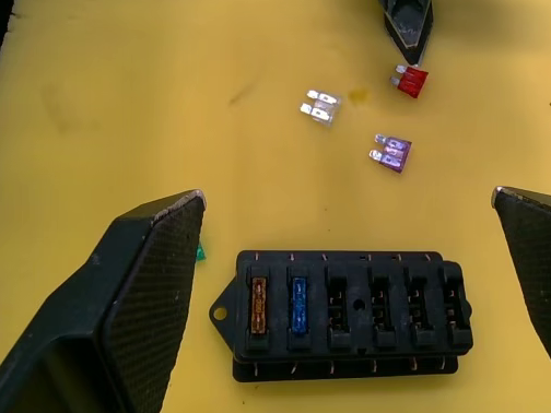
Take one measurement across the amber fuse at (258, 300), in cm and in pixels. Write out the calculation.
Actual size ≈ 1.9 cm
Endpoints: (258, 278), (258, 334)
Size in pixels = 334 - 278 = 56 px
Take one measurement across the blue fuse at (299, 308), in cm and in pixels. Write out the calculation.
Actual size ≈ 2.0 cm
Endpoints: (299, 276), (299, 334)
Size in pixels = 334 - 276 = 58 px
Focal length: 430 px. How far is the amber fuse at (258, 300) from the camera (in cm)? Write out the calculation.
Distance from the camera = focal length * actual size / size in pixels = 430 * 1.9 / 56 = 14.6 cm
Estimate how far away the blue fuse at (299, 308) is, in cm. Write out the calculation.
Distance from the camera = focal length * actual size / size in pixels = 430 * 2.0 / 58 = 14.8 cm
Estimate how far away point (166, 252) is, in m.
0.079
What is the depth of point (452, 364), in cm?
17.3
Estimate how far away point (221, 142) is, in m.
0.205
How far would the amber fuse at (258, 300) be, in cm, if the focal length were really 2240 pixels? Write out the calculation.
Distance from the camera = focal length * actual size / size in pixels = 2240 * 1.9 / 56 = 76.0 cm
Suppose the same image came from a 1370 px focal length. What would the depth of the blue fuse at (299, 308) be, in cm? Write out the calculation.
Distance from the camera = focal length * actual size / size in pixels = 1370 * 2.0 / 58 = 47.2 cm
